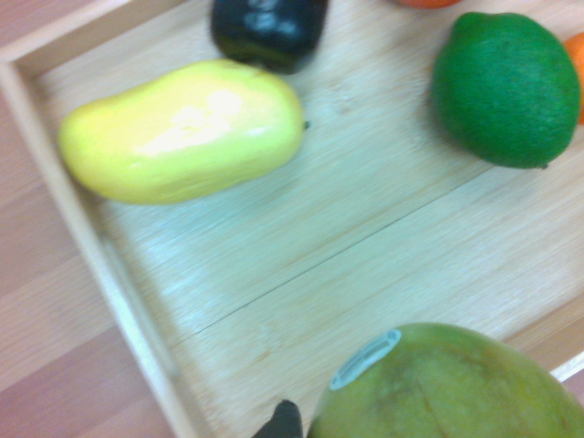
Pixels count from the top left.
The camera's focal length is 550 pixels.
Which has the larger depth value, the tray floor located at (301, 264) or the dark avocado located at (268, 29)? The tray floor.
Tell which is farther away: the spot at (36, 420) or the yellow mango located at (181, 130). The spot at (36, 420).
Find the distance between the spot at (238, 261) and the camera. 296mm.
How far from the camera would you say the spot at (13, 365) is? 290mm.
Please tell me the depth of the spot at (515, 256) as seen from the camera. 308mm.
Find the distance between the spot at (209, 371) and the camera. 294mm.
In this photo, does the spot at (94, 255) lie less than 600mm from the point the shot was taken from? Yes.
